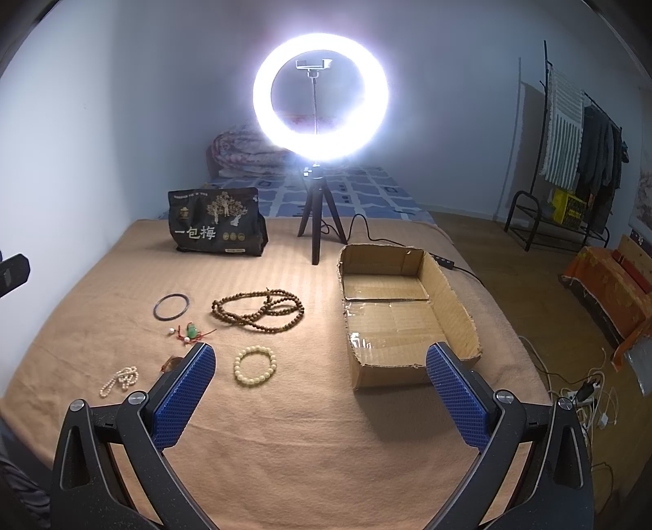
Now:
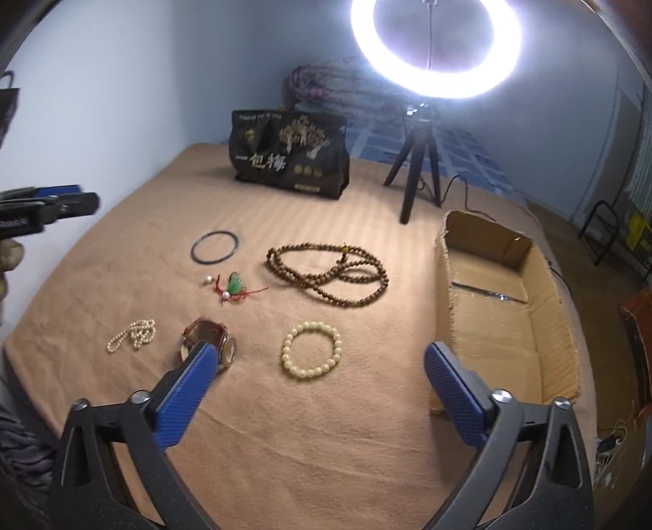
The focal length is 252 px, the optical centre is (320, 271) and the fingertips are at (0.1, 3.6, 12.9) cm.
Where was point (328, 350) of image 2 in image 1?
[266, 363]
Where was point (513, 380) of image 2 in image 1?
[423, 357]
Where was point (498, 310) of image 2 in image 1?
[401, 311]
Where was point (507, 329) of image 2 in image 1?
[412, 322]
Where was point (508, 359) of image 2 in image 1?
[414, 343]
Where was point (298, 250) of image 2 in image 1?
[234, 299]
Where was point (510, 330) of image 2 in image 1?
[414, 323]
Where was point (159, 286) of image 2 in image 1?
[132, 341]
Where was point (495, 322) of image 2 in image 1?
[399, 320]
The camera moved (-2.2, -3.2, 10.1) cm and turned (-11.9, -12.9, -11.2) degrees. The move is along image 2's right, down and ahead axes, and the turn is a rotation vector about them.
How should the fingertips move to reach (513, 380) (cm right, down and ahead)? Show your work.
In image 1: (423, 357)
Lens distortion: too large to triangulate
Estimated depth ≈ 19.5 cm
Right of the camera ≈ 21.1 cm
Down from the camera ≈ 12.0 cm
From the fingertips = (right, down, depth) - fingertips = (21.1, 12.0, 19.5) - (0.1, 3.6, 12.9) = (21.0, 8.4, 6.6) cm
Would closing now pinch that exact spot? no
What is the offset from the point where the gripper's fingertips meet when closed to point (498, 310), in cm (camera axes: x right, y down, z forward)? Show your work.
In image 1: (401, 311)
Lens distortion: too large to triangulate
Estimated depth ≈ 26.3 cm
Right of the camera ≈ 23.0 cm
Down from the camera ≈ 5.2 cm
From the fingertips = (right, down, depth) - fingertips = (23.0, 5.2, 26.3) - (0.1, 3.6, 12.9) = (22.9, 1.6, 13.4) cm
Would closing now pinch that exact spot? no
